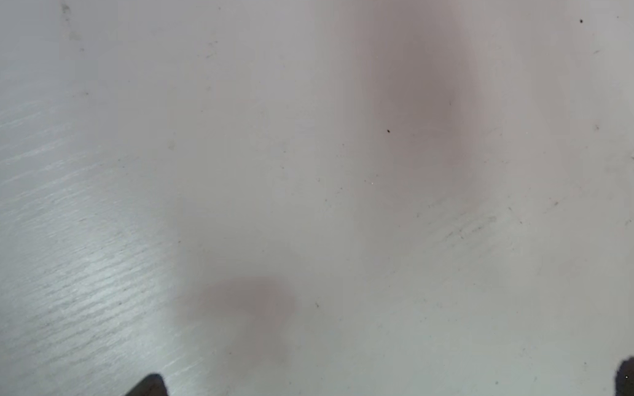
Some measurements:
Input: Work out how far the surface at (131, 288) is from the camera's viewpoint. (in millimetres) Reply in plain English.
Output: 159 millimeters, roughly.
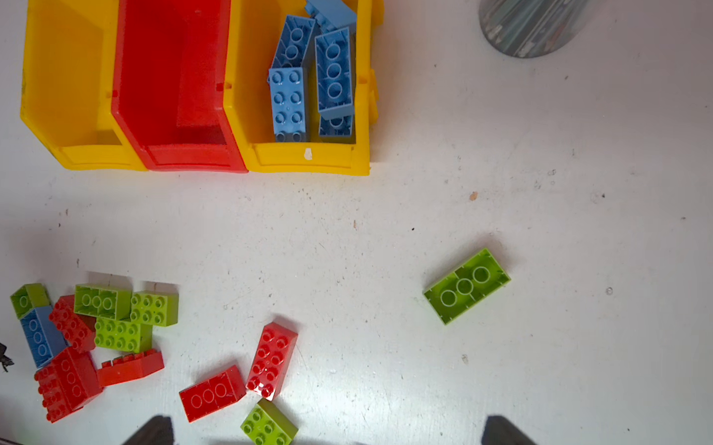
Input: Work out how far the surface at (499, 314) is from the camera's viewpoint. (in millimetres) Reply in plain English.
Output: 302 millimeters, roughly.
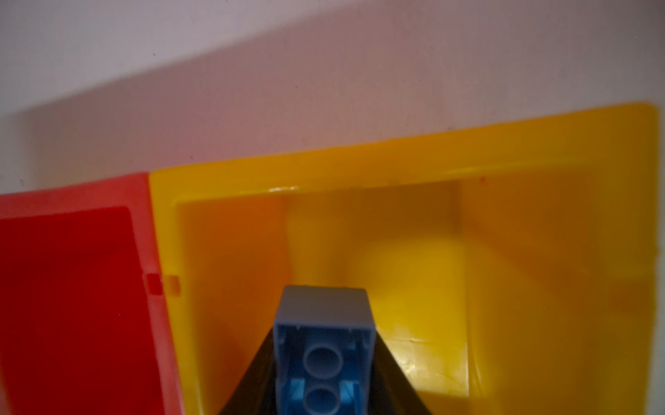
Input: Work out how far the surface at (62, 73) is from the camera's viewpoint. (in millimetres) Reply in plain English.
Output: 188 millimeters, roughly.
